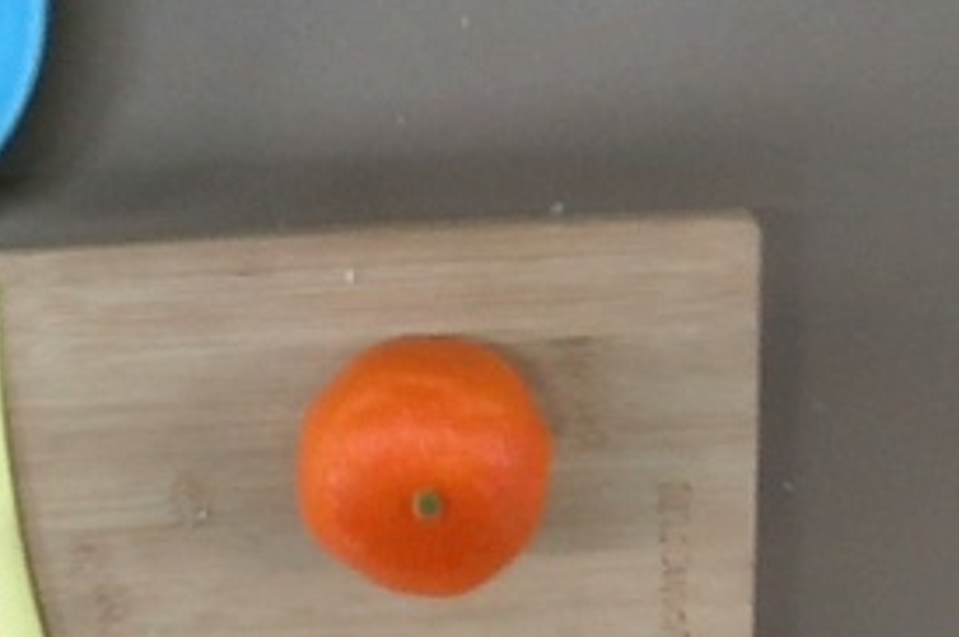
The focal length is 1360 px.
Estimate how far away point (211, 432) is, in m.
0.422
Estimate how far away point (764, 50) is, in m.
0.400
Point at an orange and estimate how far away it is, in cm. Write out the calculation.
Location: (428, 446)
Edge pixels: (425, 337), (425, 593)
Span in the image = 593 - 337 = 256 px
Real span ~ 7.2 cm
Depth = focal length * real span / span in the image = 1360 * 7.2 / 256 = 38.2 cm
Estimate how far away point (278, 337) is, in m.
0.412
